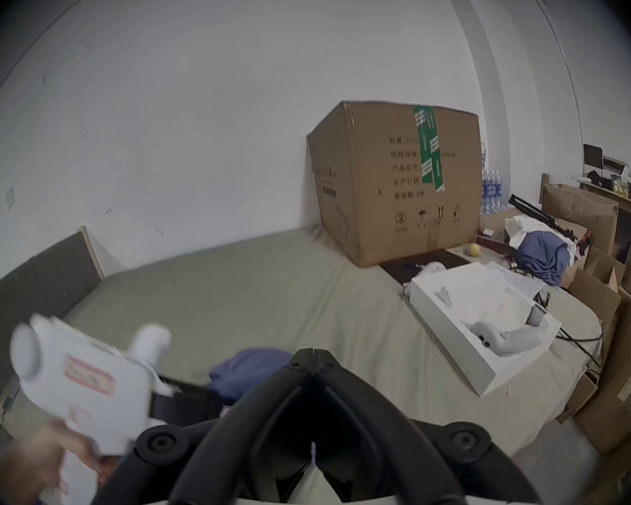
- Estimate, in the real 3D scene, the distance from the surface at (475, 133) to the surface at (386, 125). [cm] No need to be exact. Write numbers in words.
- thirty-eight centimetres
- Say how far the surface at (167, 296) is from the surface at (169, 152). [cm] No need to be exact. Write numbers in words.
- eighty centimetres
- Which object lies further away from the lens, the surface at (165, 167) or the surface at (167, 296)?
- the surface at (165, 167)
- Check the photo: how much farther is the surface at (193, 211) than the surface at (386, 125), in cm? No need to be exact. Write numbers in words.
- fifty-three centimetres
